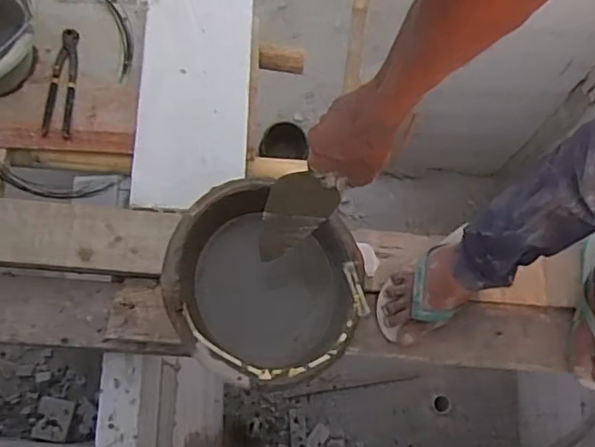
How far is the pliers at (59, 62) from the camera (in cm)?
118.1
